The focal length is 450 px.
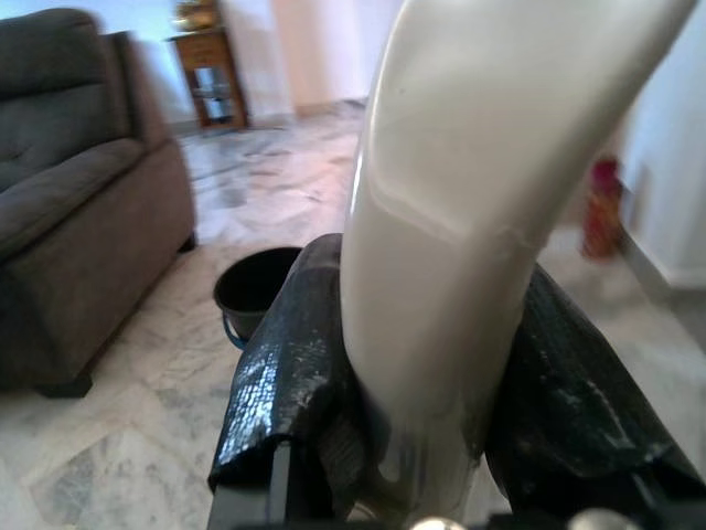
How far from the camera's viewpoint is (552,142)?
0.070 m

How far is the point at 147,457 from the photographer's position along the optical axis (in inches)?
42.78

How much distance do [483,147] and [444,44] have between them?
1.8cm

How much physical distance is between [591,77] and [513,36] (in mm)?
13

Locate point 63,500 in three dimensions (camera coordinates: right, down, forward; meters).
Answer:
(-0.664, 0.551, 1.033)

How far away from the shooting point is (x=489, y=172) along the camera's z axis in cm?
7.5

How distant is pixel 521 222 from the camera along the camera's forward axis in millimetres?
77

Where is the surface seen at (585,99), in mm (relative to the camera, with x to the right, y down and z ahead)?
(35, -24, 67)

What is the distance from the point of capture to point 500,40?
0.070 meters

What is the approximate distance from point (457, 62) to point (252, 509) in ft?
0.286

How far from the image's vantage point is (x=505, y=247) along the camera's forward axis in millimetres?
78

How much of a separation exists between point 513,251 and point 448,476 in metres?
0.039

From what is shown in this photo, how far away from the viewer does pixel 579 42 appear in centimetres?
6.6

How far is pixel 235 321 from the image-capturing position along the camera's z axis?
3.494 feet

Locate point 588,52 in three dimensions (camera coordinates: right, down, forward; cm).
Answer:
(3.5, -3.1, 6.6)

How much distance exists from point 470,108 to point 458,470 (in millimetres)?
59

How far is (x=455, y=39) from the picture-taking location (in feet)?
0.242
